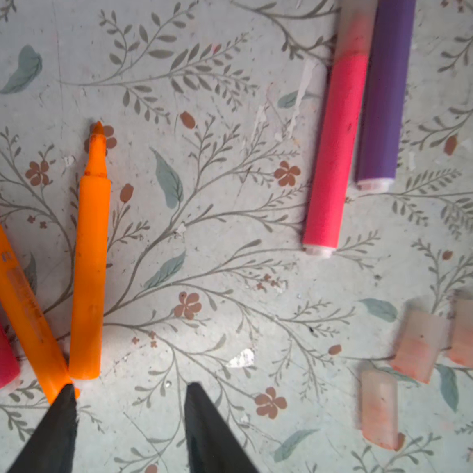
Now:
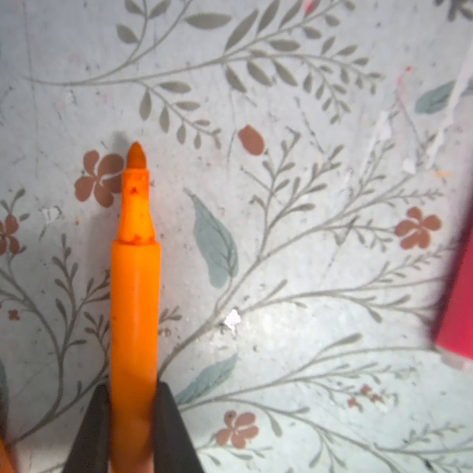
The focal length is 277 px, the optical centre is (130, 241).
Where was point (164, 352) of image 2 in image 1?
[139, 251]
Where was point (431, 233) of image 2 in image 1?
[295, 177]
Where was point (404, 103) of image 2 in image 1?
[271, 102]
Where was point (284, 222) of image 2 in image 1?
[209, 168]
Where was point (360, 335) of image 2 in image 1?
[260, 241]
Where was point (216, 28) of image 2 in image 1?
[165, 58]
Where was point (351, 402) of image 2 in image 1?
[259, 286]
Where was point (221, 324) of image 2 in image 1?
[174, 232]
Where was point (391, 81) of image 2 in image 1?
[263, 89]
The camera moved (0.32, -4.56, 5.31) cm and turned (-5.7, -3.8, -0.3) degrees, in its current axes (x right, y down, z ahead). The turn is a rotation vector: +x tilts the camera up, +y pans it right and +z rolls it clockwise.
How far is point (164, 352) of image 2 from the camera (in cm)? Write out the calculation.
Same point in image 1: (139, 251)
Lens distortion: small, but non-square pixels can throw off triangulation
Depth by eye ≈ 9.5 cm
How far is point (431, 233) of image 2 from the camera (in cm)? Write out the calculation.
Same point in image 1: (295, 177)
Lens distortion: small
With the camera's turn undone = (295, 177) rotated by (5.7, 3.8, 0.3) degrees = (327, 145)
Shift in x = 327 - 431 = -104 px
Pixels from centre = 327 - 130 = 197 px
Depth = (focal length · move right - pixels from centre · move ahead) / shift = (277 · 0.32 - 197 · 5.31) / (-104) = (88.64 - 1046.07) / (-104) = -957.43 / (-104) = 9.2 cm
